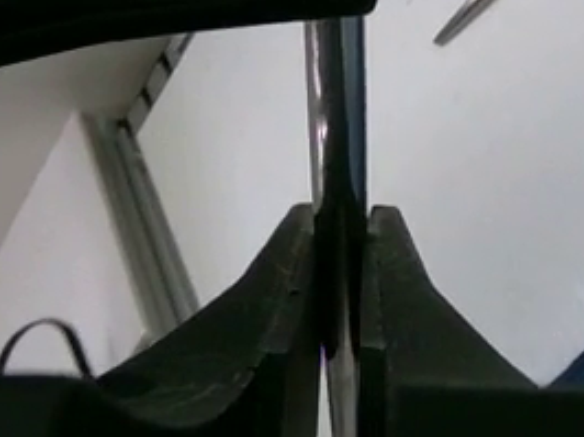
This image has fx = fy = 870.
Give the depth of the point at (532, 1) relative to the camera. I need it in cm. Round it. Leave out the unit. 31
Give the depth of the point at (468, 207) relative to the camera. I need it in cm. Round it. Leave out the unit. 33
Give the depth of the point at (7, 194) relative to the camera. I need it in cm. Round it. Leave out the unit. 66
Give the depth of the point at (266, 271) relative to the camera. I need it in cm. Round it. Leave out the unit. 11
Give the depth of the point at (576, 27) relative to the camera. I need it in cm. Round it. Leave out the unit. 30
